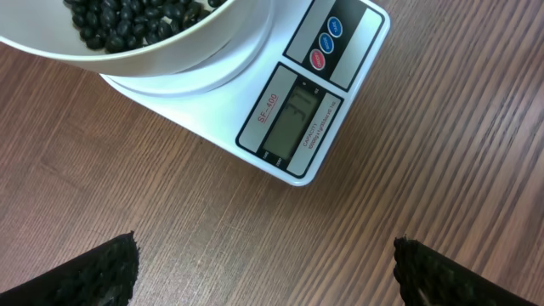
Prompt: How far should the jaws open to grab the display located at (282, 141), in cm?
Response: 2.0 cm

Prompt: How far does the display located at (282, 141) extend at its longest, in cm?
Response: 5.1 cm

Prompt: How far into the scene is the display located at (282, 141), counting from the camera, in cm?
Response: 19.7 cm

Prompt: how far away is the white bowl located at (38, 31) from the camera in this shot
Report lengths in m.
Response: 0.147 m

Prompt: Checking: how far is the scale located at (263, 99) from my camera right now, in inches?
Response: 7.7 in

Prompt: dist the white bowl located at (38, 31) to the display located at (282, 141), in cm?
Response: 15.3 cm

